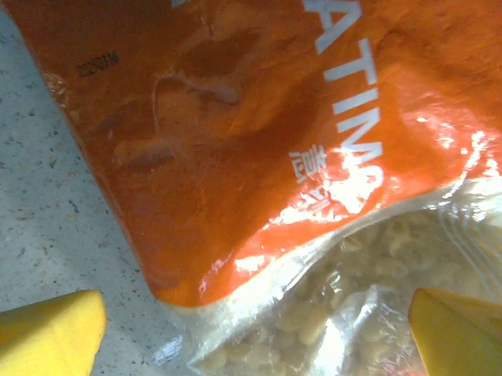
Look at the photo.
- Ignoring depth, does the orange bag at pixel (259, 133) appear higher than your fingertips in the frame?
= yes
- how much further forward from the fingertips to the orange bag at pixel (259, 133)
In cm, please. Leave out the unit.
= 2.7
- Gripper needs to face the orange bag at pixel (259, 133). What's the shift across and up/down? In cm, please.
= 0.1 to the right, 4.6 up
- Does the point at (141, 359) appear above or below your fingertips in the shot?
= below
